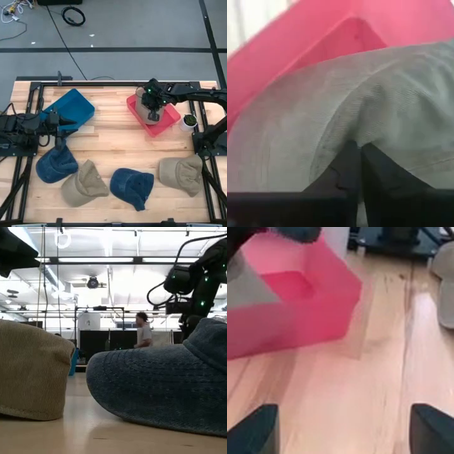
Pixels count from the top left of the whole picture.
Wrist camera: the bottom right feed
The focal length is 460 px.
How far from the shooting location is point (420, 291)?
2.101 feet

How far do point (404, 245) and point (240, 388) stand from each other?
0.37 meters

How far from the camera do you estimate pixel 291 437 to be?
40.2 cm

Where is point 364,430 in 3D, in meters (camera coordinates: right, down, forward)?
(0.021, 0.083, 0.420)

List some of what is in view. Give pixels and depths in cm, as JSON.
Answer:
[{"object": "pink bin", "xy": [316, 303], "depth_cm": 47.6}]

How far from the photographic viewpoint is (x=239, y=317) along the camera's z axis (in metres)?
0.45

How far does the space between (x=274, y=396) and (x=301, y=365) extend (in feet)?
0.18

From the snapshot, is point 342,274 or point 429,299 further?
point 429,299

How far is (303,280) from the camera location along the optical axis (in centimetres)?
62.8

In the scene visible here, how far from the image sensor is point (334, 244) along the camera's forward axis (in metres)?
0.64

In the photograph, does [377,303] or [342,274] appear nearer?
[342,274]

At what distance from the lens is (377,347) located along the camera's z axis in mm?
523

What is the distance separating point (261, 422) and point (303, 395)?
0.36 m

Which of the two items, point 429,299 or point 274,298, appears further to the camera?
point 429,299

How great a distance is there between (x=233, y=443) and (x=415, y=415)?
0.04m

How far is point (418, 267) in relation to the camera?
0.69m

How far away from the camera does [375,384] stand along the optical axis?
0.47 meters

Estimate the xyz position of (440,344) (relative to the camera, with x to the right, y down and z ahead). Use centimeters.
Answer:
(11.5, 0.5, 54.3)
